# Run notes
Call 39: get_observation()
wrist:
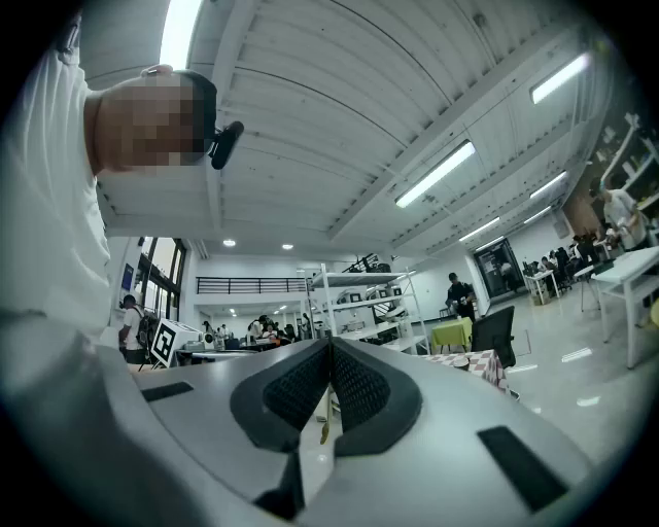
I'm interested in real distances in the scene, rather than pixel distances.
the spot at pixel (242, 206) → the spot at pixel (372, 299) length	8.4 ft
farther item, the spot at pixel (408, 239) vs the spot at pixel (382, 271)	the spot at pixel (408, 239)
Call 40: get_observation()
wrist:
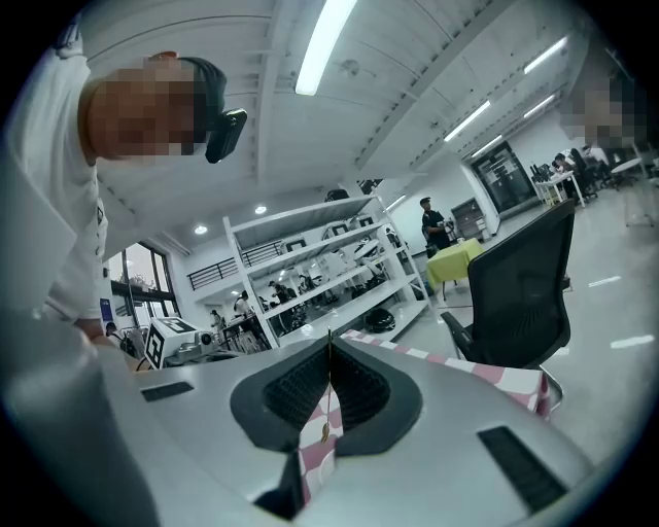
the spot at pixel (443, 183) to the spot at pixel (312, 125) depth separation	8.0 ft
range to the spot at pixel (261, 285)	26.5 ft
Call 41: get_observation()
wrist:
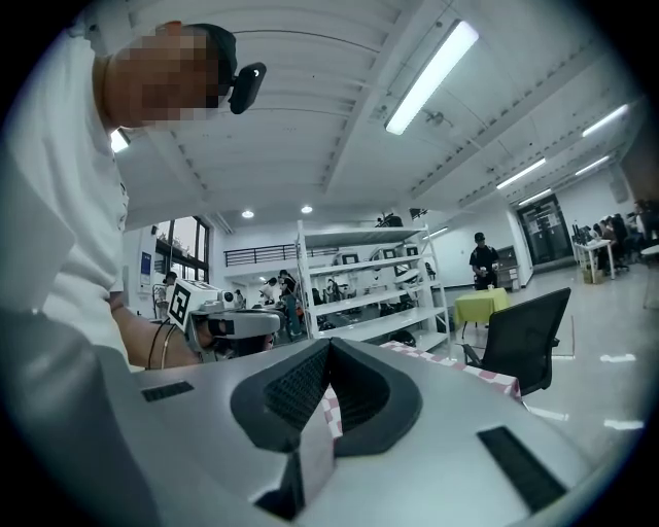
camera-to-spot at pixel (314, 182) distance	7.9 ft
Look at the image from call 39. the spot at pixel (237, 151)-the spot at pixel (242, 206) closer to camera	the spot at pixel (237, 151)
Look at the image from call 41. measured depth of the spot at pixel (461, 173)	7.8 ft
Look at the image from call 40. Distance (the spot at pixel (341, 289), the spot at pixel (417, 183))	15.6 ft
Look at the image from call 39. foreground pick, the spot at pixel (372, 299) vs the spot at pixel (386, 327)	the spot at pixel (386, 327)
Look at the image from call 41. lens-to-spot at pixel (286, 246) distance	26.2 ft
